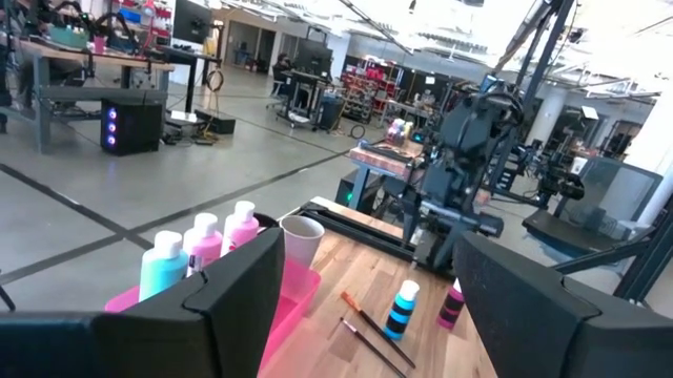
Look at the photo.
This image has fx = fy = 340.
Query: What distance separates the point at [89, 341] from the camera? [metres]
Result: ~0.03 m
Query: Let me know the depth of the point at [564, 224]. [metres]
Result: ~2.60 m
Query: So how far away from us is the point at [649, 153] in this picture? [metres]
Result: ~3.59 m
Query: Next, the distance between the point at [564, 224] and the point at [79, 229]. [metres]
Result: ~3.37 m
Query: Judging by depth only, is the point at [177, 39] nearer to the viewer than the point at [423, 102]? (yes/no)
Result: Yes
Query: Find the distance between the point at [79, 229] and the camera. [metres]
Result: ~2.06 m
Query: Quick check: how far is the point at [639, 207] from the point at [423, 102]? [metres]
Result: ~3.28 m
